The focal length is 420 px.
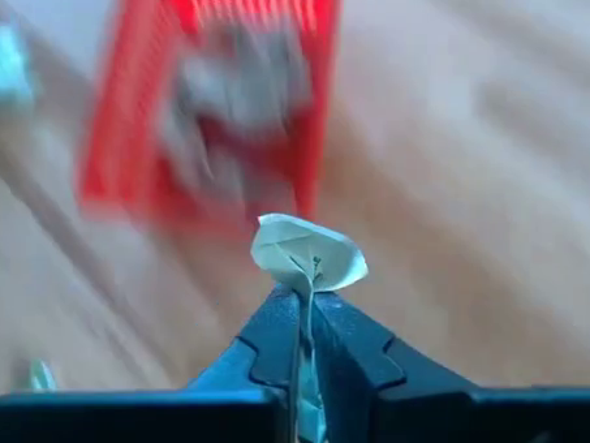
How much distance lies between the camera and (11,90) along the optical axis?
267 mm

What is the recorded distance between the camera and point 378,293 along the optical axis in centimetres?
22.2

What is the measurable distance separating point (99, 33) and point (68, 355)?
0.207 m

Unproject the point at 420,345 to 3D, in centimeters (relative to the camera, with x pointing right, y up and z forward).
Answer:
(6.2, -6.2, 21.5)

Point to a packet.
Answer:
(309, 253)

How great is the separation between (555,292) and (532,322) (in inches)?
0.74

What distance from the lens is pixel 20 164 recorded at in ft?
0.863

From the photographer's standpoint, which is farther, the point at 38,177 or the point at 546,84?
the point at 38,177

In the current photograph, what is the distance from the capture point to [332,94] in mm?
247

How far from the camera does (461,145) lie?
23.3 centimetres

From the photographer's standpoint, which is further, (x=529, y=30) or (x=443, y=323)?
(x=529, y=30)

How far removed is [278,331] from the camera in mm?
78

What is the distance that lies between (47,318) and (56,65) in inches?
6.57

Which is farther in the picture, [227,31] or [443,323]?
[227,31]

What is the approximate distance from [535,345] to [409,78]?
0.503ft

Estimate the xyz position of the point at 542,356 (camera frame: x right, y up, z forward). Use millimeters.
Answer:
(118, -65, 208)

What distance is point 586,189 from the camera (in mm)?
221

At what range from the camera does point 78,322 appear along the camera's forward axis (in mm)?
238
